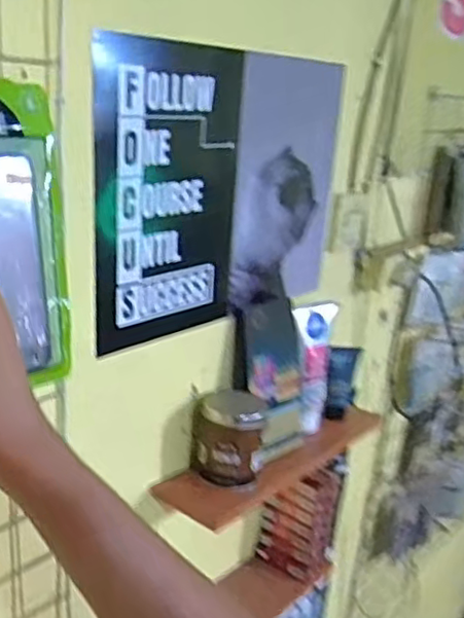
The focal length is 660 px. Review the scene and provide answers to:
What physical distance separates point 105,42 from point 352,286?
23.10 inches

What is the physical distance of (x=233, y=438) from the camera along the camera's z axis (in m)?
0.759

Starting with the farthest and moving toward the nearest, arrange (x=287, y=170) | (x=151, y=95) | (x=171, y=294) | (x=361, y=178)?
(x=361, y=178)
(x=287, y=170)
(x=171, y=294)
(x=151, y=95)

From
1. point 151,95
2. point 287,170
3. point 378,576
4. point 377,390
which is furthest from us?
point 378,576

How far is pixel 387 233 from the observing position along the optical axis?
1.046 m

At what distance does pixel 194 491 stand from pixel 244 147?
0.392m

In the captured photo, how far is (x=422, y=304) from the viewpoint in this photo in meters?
1.231

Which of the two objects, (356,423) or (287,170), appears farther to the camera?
(356,423)

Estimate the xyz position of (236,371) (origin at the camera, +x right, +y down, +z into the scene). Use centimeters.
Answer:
(0.3, 7.9, 81.5)

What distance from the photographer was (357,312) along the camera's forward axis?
1.069 metres

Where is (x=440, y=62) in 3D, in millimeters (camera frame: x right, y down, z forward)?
(313, -371, 1054)

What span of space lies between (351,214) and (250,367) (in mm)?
298

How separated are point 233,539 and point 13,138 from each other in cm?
69.6

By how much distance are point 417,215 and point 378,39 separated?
0.358 meters

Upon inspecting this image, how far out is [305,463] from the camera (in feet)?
3.033

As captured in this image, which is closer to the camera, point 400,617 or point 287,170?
point 287,170

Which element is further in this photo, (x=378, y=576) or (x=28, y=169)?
(x=378, y=576)

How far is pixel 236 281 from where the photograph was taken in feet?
2.610

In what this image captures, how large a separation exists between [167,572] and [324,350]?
62.5cm

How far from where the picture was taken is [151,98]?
0.619 meters

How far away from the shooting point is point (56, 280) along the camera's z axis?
0.477 metres

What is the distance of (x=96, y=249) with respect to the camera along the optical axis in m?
0.616

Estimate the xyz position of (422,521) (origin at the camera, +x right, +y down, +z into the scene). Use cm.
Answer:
(42.2, 48.0, 149.1)
